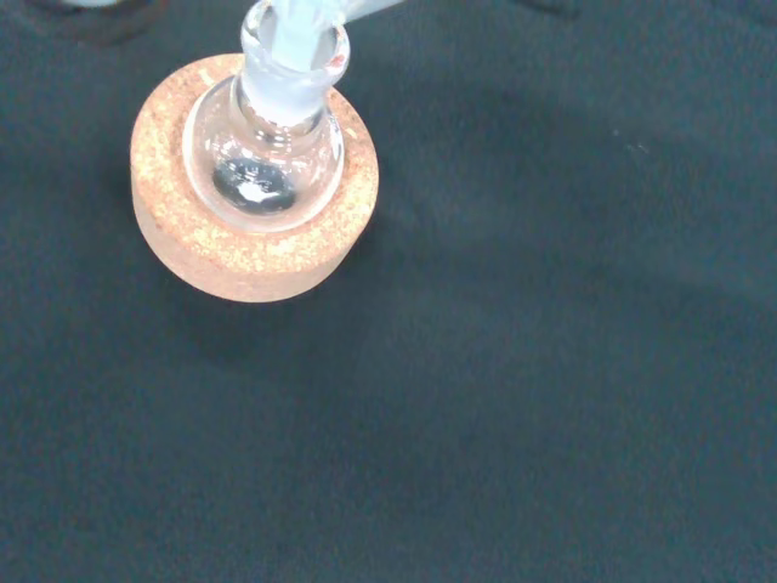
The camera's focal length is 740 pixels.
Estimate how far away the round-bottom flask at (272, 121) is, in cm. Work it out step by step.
Physical size ~ 4.5 cm
Opposite edges: (202, 95), (342, 147)
Size in the image = sqrt((342 - 202)**2 + (147 - 95)**2) = 149 px
Depth = focal length * physical size / size in the image = 740 * 4.5 / 149 = 22.3 cm
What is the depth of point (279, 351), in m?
0.250
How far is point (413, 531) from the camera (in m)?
0.245
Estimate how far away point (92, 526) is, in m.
0.217
